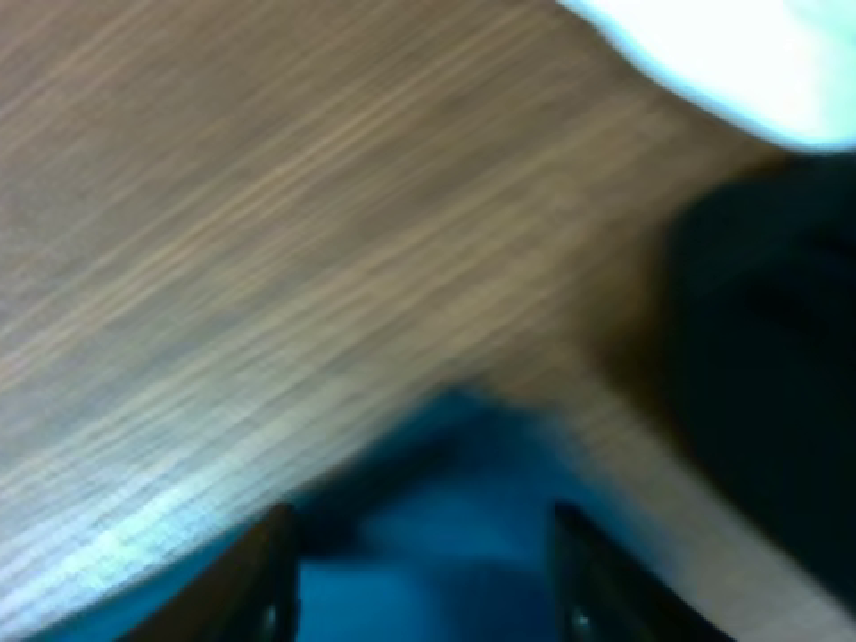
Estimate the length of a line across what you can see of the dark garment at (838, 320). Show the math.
Physical size ≈ 7.3 cm
Edges: (838, 157), (838, 594)
Size in pixels = 594 − 157 = 437 px
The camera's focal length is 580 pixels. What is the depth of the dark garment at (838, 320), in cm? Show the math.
Depth = focal length × physical size / size in pixels = 580 × 7.3 / 437 = 9.7 cm
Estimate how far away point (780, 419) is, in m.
0.097
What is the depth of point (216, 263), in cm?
12.0
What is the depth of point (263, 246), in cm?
11.9
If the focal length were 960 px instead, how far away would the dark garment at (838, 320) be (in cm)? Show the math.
Depth = focal length × physical size / size in pixels = 960 × 7.3 / 437 = 16.0 cm
